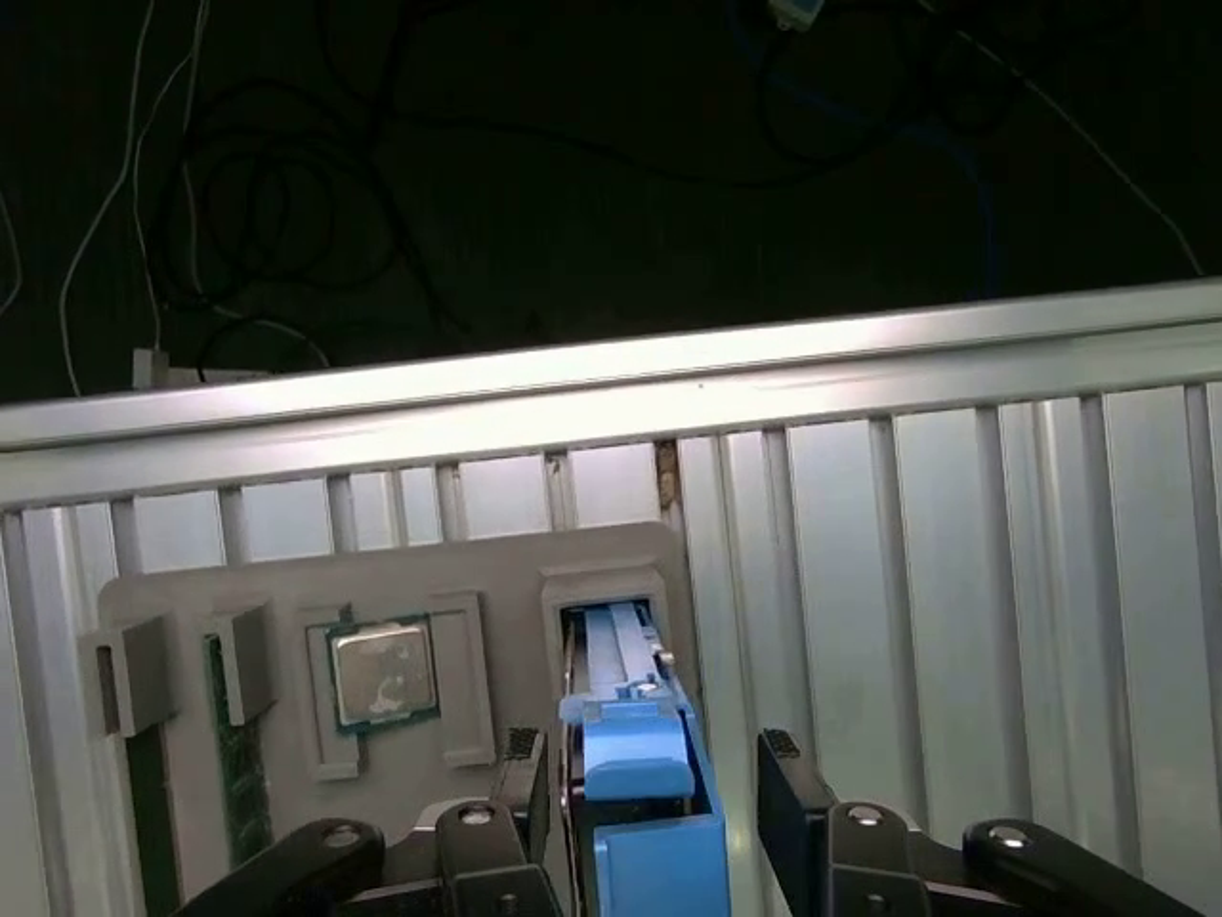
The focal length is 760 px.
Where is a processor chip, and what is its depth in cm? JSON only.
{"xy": [379, 660], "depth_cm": 25.7}
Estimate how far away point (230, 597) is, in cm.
26.3
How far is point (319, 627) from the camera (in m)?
0.258
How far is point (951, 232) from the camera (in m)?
1.118
